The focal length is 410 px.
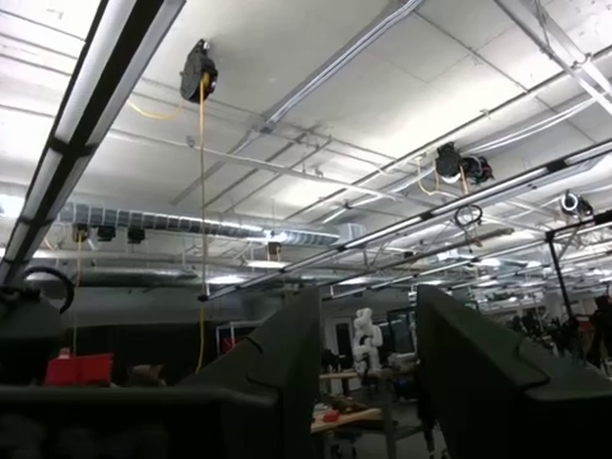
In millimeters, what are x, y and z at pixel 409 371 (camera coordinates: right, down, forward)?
(1041, 1422, 4063)

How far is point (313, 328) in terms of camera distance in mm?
82

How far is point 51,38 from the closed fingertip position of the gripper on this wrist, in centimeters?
286.3

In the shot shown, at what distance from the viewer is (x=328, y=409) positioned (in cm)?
297.5

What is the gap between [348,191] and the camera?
484.3cm

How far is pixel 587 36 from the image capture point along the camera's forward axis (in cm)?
291.4

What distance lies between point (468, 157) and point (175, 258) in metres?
3.628

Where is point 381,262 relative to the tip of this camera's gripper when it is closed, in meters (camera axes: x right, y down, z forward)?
(1.075, 0.447, 5.765)

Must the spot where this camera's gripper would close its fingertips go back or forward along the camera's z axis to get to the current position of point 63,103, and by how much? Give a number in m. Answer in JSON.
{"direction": "forward", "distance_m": 1.682}

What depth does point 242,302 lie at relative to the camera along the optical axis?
5743 mm

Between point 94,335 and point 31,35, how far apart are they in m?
3.403

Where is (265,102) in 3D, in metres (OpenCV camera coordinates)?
(-0.299, -0.957, 3.140)

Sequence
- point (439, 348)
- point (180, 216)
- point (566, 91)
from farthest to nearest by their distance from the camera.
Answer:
point (180, 216) > point (566, 91) > point (439, 348)

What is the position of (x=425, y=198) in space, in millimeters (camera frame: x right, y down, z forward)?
(1492, -389, 5095)

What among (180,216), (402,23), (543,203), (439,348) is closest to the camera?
(439,348)

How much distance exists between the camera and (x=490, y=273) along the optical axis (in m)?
5.498

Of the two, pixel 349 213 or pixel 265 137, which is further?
pixel 349 213

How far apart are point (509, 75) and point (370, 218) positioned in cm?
274.3

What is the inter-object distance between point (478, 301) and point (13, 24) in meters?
5.468

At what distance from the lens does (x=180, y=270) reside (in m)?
5.169

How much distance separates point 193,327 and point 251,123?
9.943ft

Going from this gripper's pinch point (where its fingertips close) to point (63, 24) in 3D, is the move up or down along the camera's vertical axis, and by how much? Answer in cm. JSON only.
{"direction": "up", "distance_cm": 112.1}

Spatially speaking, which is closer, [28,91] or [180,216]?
[28,91]

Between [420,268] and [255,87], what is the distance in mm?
3760

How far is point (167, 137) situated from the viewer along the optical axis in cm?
336.1

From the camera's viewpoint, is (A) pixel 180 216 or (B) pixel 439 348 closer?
(B) pixel 439 348

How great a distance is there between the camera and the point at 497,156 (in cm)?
450.2
